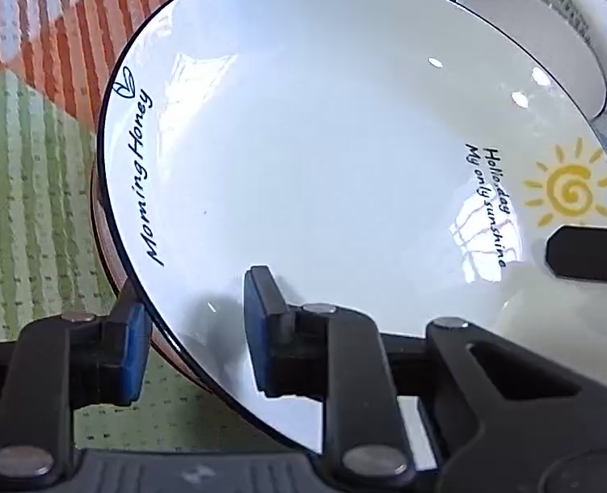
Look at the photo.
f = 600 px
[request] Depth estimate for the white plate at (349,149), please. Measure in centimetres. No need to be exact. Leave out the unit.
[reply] 20
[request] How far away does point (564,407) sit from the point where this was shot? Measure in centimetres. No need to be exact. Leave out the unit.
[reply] 7
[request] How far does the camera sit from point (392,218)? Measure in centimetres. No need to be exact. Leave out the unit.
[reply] 20
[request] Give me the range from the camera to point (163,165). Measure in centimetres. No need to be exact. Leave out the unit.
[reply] 17
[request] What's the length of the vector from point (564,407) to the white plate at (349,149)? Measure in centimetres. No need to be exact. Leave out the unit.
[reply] 14
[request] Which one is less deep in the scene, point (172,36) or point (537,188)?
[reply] point (172,36)
